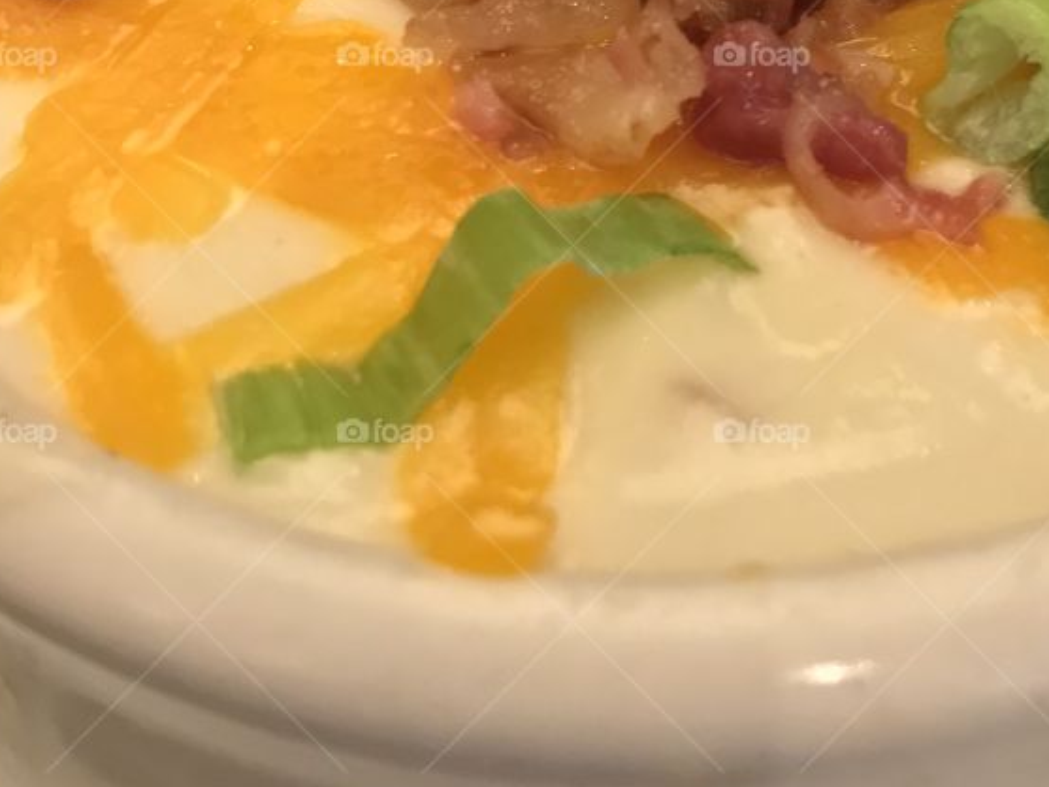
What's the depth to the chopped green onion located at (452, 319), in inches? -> Around 6.2in.
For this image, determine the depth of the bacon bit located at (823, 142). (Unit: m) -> Around 0.173m.
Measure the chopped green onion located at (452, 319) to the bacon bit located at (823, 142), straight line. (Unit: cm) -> Around 2.7cm.
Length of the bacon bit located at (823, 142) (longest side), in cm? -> Around 1.8cm.
